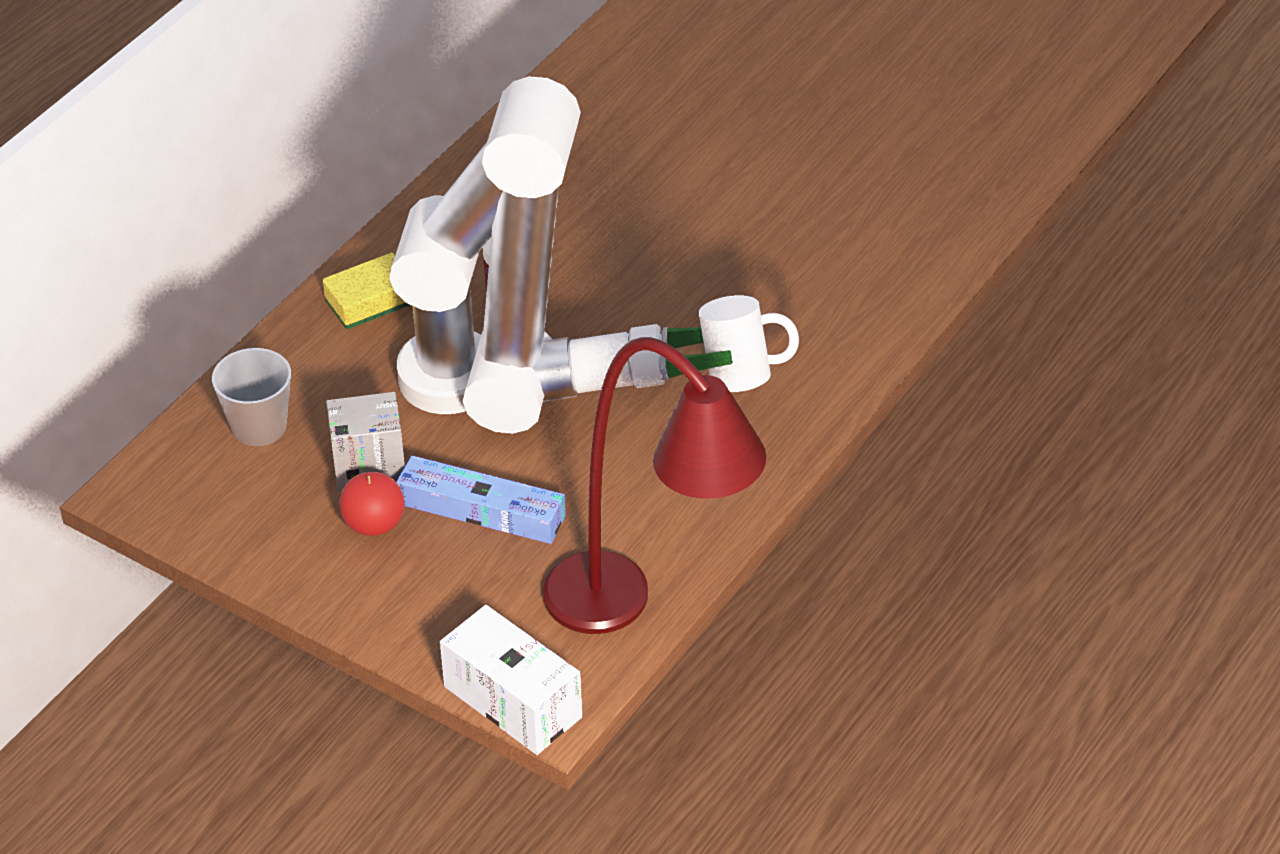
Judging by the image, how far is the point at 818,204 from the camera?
363.8cm

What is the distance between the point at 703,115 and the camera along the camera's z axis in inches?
147.92

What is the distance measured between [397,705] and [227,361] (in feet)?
2.278

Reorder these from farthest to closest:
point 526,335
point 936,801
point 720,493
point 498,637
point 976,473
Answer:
point 976,473 > point 936,801 > point 526,335 > point 498,637 > point 720,493

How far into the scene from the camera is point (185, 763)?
3823 millimetres

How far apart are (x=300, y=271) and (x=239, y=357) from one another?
65.1 cm

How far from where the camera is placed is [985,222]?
11.845 ft

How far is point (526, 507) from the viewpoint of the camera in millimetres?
3251

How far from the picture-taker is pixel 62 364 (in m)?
3.625

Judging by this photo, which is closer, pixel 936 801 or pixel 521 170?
pixel 521 170

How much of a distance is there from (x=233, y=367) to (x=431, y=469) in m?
0.260

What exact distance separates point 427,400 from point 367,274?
20.9cm

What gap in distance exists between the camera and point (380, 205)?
411.0 cm

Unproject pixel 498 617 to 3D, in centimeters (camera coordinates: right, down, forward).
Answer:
(-14.4, 19.3, 309.2)

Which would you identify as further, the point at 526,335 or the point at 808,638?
the point at 808,638

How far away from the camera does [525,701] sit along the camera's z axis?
3.015m

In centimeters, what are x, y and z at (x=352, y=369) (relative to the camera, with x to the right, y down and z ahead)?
(-32.6, -6.5, 345.3)
